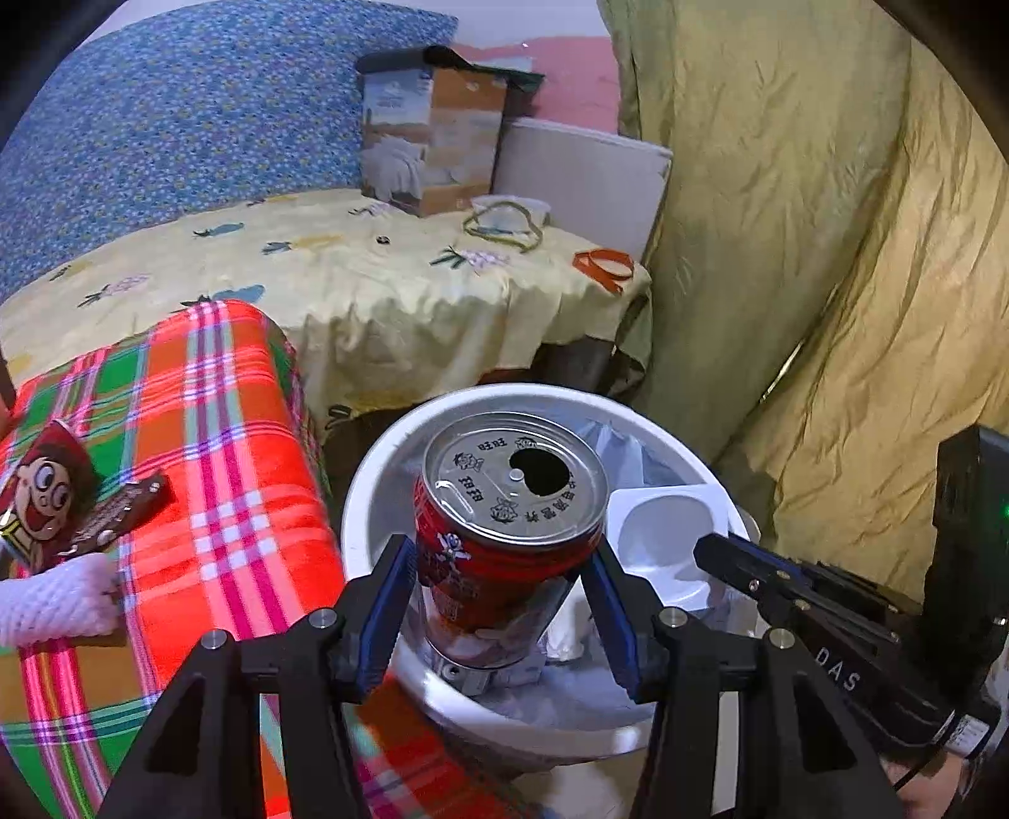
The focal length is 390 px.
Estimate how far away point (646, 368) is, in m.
0.975
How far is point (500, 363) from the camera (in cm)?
73.7
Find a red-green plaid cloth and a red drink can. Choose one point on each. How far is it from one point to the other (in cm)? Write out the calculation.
Red-green plaid cloth: pixel (197, 399), depth ≈ 21.1 cm
Red drink can: pixel (509, 493), depth ≈ 9.2 cm
Offset across the image ≈ 22.0 cm
Depth offset = 21.1 − 9.2 = 11.9 cm
Distance = √(offset across the image² + depth offset²) = √(22.0² + 11.9²) = 25.0 cm
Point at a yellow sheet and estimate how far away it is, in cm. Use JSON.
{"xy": [386, 328], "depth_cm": 53.4}
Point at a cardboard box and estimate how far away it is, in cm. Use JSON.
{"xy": [432, 163], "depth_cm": 91.8}
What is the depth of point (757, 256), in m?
0.640
